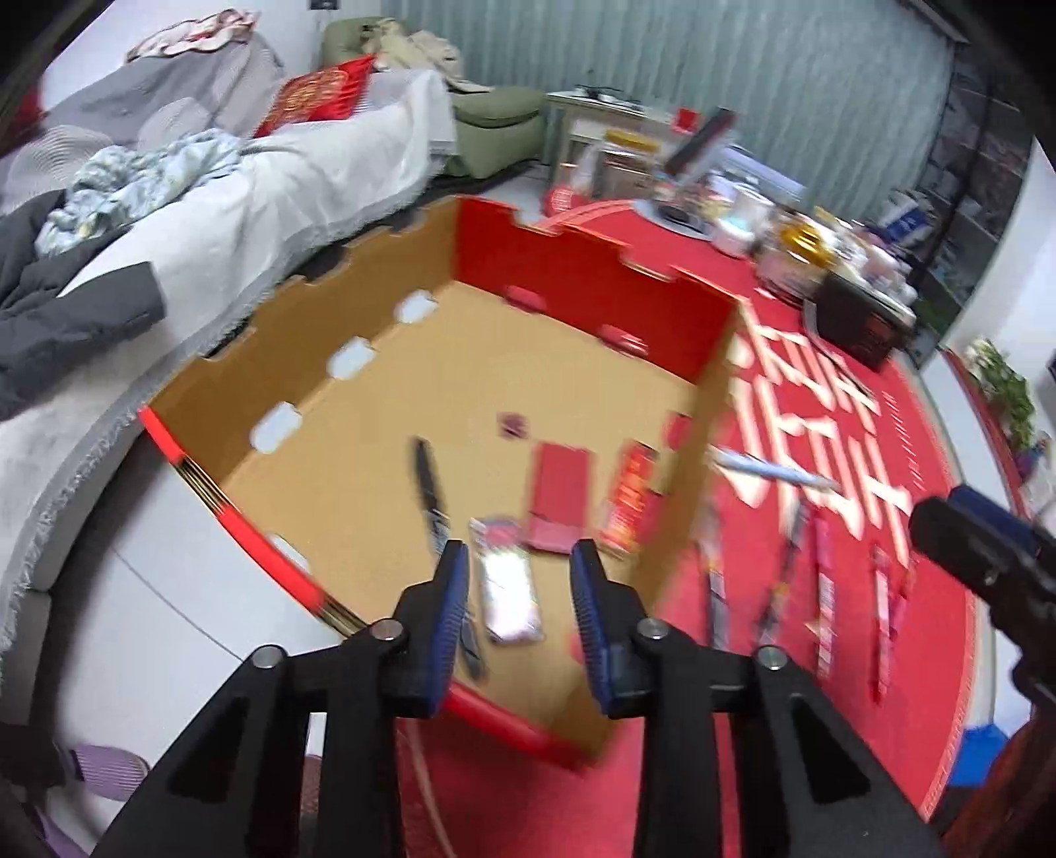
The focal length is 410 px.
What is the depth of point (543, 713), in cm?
16.6
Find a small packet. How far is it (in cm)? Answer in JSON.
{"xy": [507, 591], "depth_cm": 19.0}
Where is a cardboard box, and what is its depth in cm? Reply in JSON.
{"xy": [540, 326], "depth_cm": 32.9}
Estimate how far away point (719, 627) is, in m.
0.190
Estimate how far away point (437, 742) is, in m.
0.153
